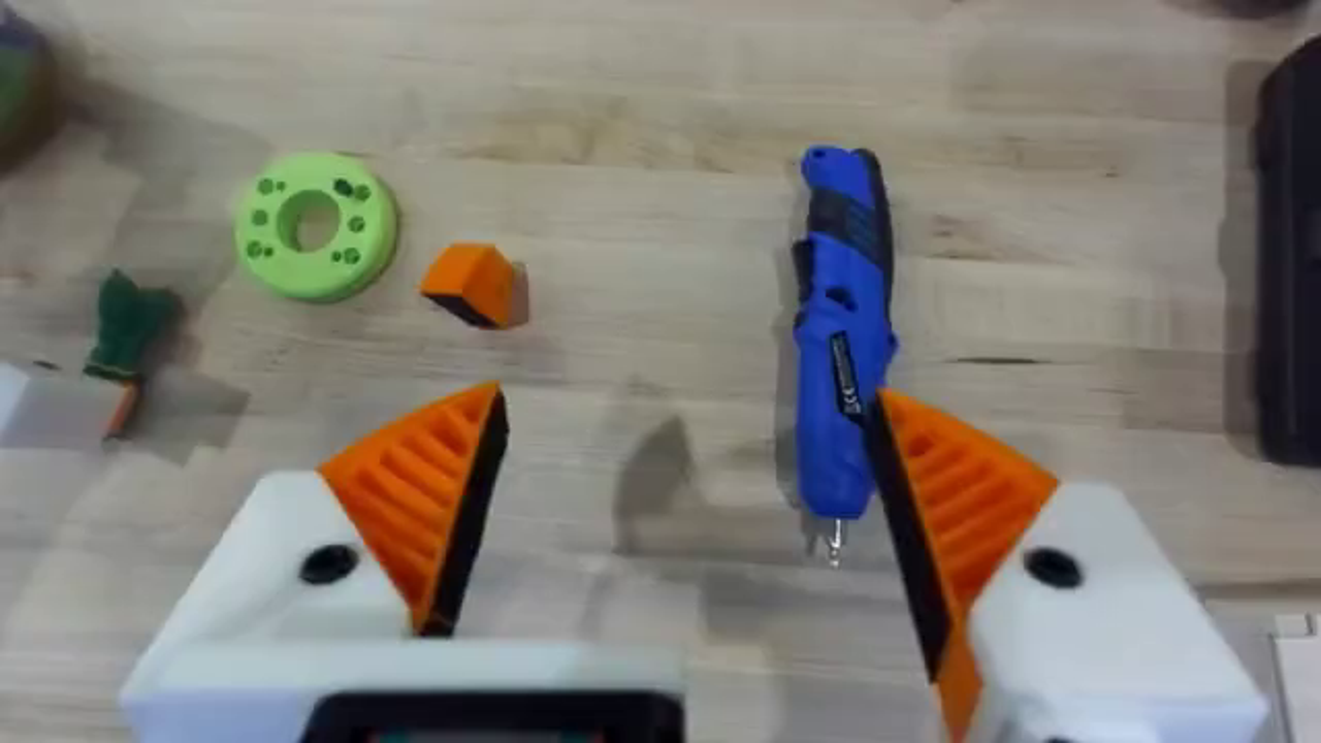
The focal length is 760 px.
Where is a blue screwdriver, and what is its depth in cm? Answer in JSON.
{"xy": [847, 339], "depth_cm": 39.1}
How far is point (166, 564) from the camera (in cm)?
43.0
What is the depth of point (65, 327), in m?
0.45
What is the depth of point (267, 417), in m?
0.44
